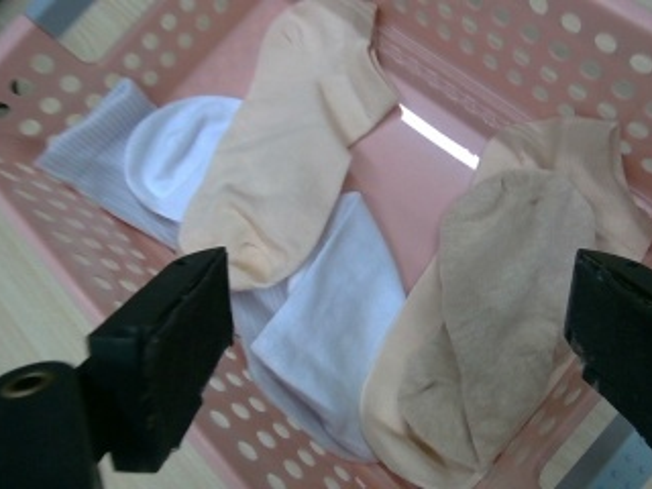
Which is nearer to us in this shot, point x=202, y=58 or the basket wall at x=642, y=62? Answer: basket wall at x=642, y=62
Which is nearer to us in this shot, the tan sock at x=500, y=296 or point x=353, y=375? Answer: tan sock at x=500, y=296
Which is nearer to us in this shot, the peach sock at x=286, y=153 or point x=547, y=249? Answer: point x=547, y=249
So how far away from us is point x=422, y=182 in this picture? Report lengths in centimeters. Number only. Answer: 23.0
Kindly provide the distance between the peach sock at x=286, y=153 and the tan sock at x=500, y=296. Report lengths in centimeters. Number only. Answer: 12.8
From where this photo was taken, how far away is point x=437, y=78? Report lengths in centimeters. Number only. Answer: 24.0
